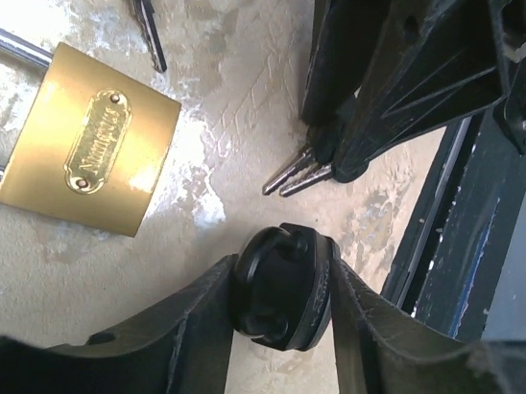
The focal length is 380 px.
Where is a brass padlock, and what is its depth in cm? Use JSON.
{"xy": [88, 154], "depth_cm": 12.7}
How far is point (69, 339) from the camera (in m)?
0.140
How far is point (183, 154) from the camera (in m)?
0.165
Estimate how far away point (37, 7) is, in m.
0.129
